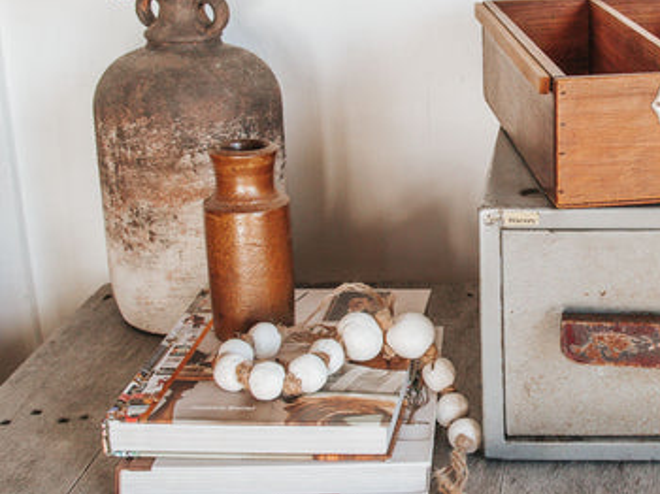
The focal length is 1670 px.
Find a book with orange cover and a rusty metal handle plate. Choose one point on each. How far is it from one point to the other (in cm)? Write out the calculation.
Book with orange cover: pixel (246, 421), depth ≈ 113.7 cm
Rusty metal handle plate: pixel (657, 340), depth ≈ 115.1 cm
Difference in the image plane ≈ 28.7 cm
Depth difference = 115.1 - 113.7 = 1.4 cm
Distance = √(difference in the image plane² + depth difference²) = √(28.7² + 1.4²) = 28.7 cm
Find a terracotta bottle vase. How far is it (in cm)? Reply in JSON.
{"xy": [174, 146], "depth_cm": 136.8}
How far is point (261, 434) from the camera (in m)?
1.137
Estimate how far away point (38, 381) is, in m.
1.336
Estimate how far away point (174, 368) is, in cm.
121.5
